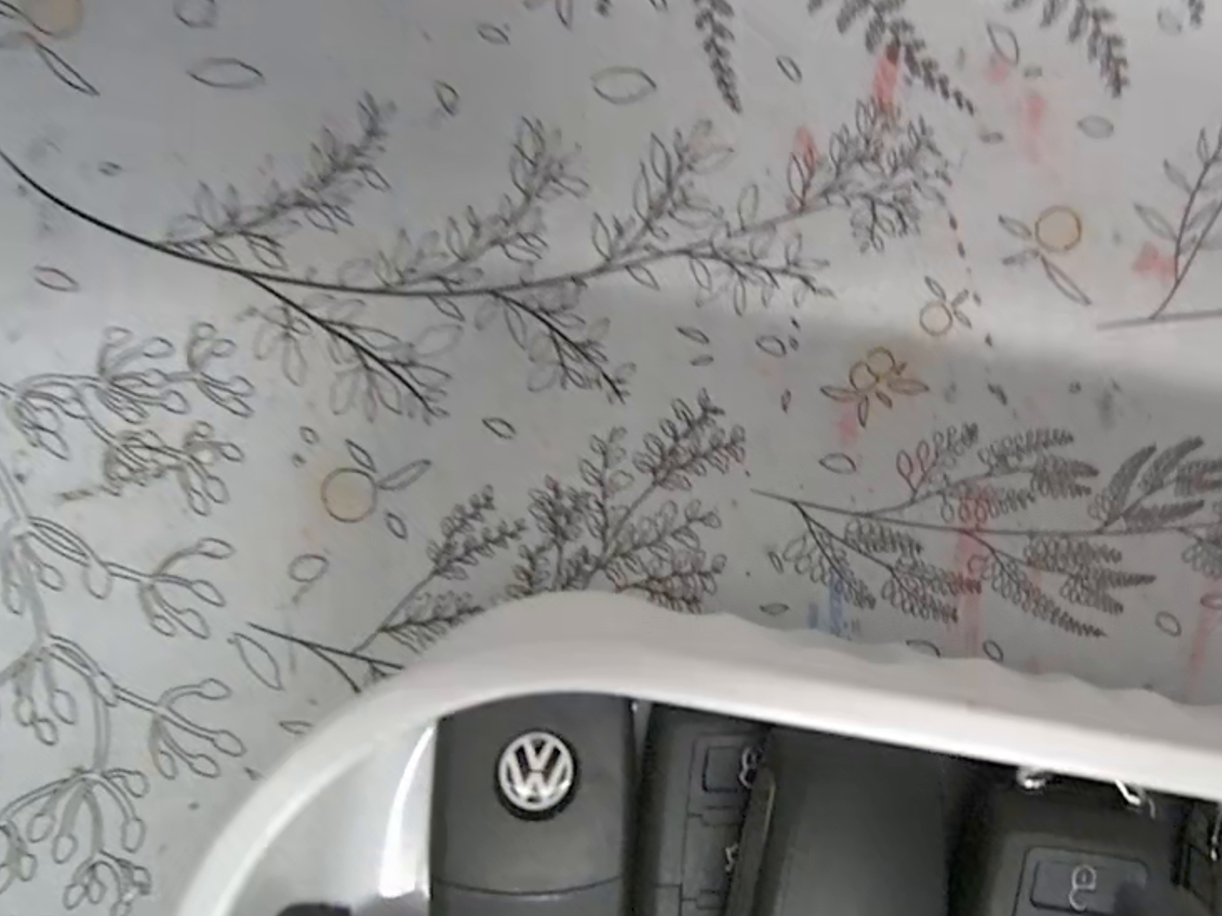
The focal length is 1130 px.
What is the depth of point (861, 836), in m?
0.187
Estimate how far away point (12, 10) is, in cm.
18.7
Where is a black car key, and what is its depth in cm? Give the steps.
Position in the image: (534, 754)
Edge pixels: (429, 873), (623, 882)
Apparent size = √((623 - 429)² + (882 - 873)²) = 194 px
Actual size ≈ 3.1 cm
Distance from the camera = focal length × actual size / apparent size = 1130 × 3.1 / 194 = 18.1 cm
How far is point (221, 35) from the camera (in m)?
0.191
